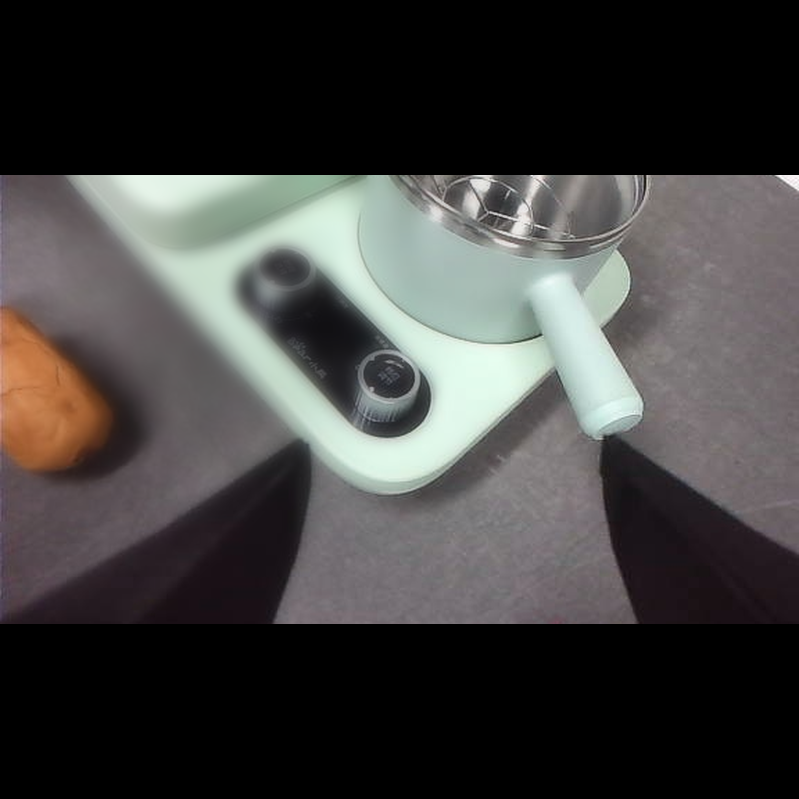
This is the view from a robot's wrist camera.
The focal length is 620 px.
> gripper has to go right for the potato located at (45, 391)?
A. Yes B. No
B
